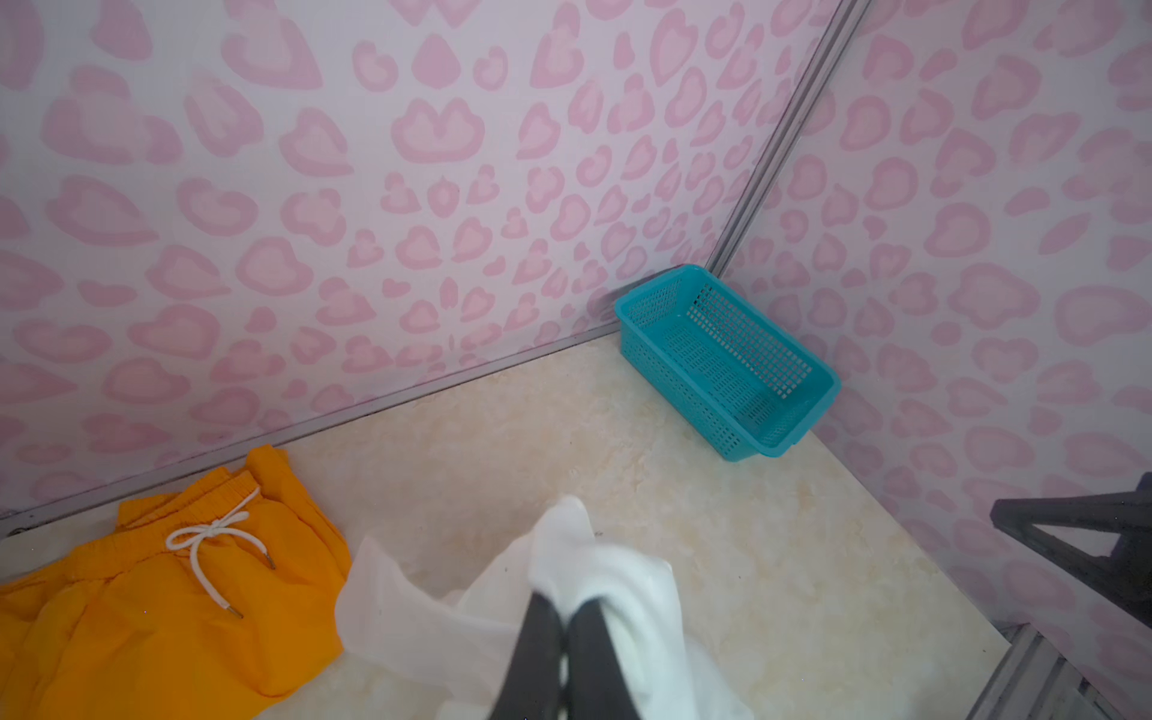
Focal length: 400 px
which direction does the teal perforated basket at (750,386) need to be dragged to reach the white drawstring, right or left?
left
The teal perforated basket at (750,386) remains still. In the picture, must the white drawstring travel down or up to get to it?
up
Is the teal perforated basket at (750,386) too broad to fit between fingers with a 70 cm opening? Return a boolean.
False
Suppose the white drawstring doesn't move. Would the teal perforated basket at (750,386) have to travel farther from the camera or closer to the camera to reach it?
closer
